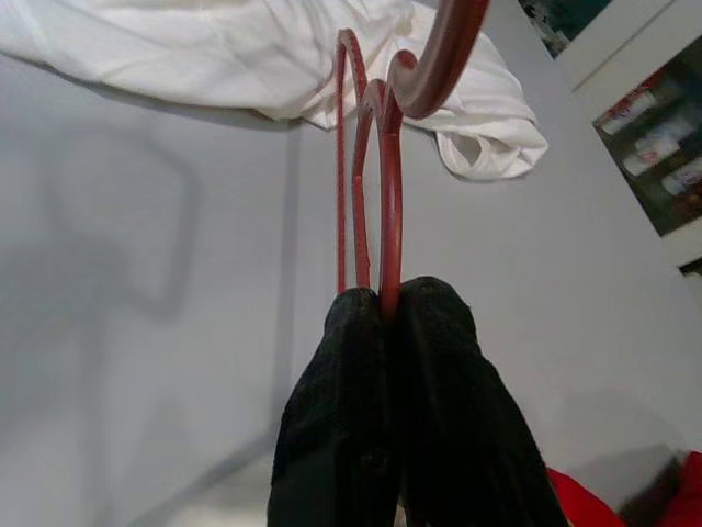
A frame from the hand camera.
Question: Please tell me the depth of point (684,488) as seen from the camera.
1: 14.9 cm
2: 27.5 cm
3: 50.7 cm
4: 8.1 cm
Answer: 2

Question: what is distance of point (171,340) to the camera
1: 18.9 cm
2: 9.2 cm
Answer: 1

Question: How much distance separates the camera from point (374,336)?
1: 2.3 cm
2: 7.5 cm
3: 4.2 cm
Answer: 2

